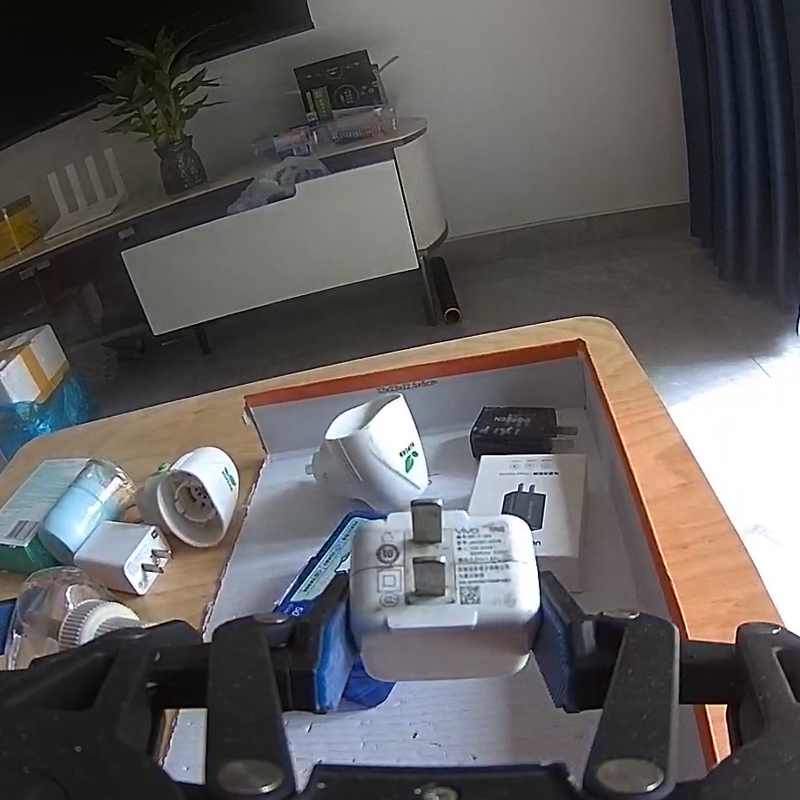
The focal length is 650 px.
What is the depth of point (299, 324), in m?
1.60
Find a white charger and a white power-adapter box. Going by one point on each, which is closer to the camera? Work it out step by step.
White charger: at (123, 554), depth ≈ 34.2 cm
White power-adapter box: at (442, 594), depth ≈ 11.2 cm
Comparison: 11.2 < 34.2
Closer to the camera: white power-adapter box
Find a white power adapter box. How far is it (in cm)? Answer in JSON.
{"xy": [539, 488], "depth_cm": 31.6}
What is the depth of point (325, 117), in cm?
140.0
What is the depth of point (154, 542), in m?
0.36
